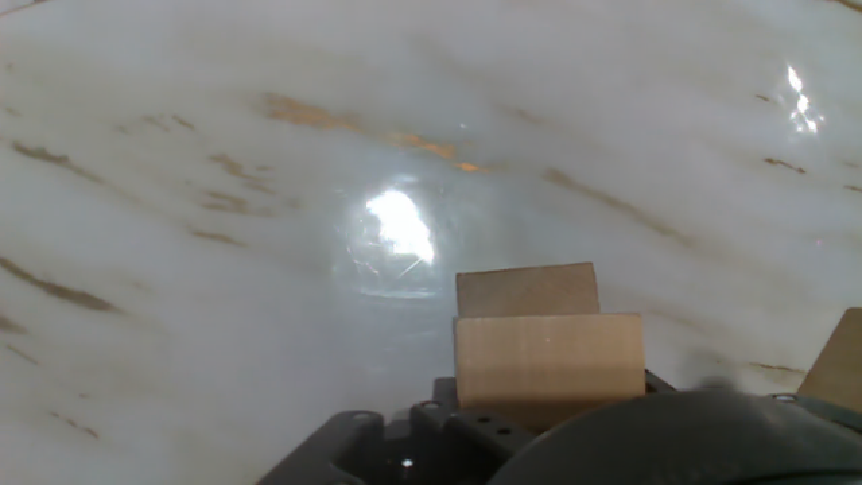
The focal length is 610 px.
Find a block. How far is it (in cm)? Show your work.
Pixel: (548, 290)
Edge pixels: (458, 294), (596, 287)
Apparent size = √((596 - 458)² + (294 - 287)²) = 138 px
Physical size ≈ 5.6 cm
Depth = focal length · physical size / apparent size = 610 · 5.6 / 138 = 24.8 cm
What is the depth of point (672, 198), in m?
0.316
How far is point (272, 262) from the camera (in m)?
0.313
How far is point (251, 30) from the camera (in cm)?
32.7
